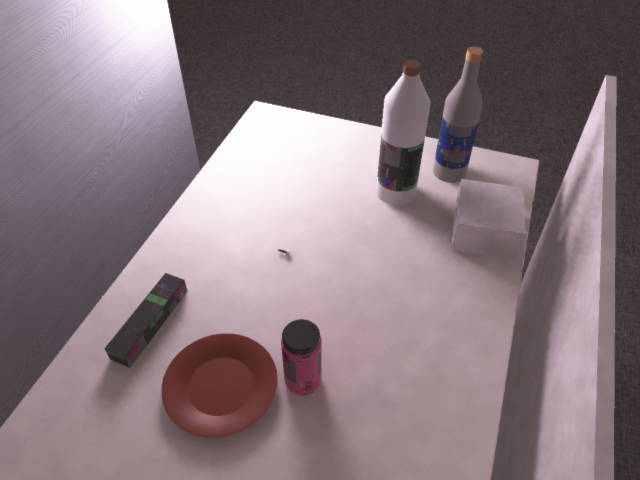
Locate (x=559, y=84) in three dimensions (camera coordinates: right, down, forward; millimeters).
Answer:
(1202, -781, 2861)

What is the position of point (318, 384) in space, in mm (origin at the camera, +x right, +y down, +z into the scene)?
(-2, 234, 922)

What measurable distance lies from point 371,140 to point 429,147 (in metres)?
0.141

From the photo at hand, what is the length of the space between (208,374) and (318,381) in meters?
0.186

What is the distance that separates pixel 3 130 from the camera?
3.368 feet

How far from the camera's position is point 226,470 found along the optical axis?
84.3cm

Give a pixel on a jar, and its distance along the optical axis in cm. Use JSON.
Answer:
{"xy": [302, 356], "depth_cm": 84.0}

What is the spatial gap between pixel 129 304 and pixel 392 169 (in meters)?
0.577

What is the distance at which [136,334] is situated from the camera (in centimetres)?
96.4

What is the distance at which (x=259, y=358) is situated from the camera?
95.9 centimetres

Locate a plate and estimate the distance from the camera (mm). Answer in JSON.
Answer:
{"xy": [219, 385], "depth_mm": 934}

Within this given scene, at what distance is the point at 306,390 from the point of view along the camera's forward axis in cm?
91.0

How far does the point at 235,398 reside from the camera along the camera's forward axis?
3.012 ft

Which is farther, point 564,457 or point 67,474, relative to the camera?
point 67,474

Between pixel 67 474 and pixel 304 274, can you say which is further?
pixel 304 274

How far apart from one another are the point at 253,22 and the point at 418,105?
2.541 meters

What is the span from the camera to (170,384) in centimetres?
92.5

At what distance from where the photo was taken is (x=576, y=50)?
3.093m

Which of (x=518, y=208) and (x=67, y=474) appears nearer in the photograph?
(x=67, y=474)
